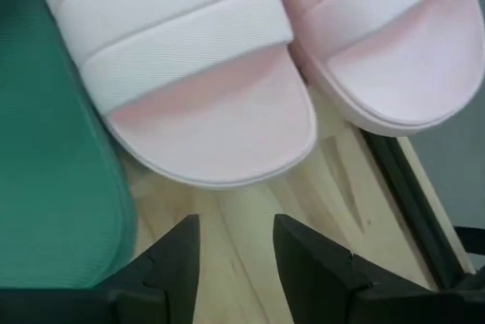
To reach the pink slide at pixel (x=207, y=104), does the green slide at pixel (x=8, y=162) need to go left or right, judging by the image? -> Right.
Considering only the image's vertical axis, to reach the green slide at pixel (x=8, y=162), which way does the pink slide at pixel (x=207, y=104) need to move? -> Down.
